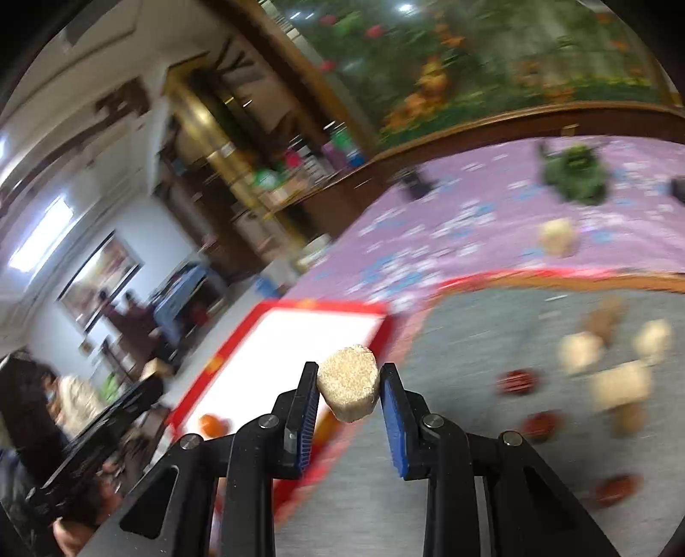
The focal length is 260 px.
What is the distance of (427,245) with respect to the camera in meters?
0.35

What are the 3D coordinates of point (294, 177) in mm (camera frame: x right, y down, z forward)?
(-406, -1040, 1941)

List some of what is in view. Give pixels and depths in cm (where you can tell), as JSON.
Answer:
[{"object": "tan grainy block", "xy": [349, 388], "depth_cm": 10.5}, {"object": "grey mat", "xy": [471, 429]}]

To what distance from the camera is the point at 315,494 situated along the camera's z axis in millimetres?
167

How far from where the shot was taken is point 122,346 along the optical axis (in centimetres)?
249.2

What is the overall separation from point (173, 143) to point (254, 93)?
165.6cm

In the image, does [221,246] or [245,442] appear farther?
[221,246]

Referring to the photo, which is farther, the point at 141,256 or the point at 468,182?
the point at 141,256

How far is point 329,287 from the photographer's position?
16.69 inches

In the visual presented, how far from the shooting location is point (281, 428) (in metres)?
0.08

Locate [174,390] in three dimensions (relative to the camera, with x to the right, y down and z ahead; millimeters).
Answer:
(-2068, 1030, 2619)

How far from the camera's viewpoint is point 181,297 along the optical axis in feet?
10.31

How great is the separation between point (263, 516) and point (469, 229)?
371 millimetres

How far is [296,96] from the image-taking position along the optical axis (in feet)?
4.13

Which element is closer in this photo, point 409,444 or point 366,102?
point 409,444

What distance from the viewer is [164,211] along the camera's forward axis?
397.2 cm

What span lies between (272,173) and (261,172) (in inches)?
3.66

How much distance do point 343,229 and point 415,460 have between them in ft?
5.85
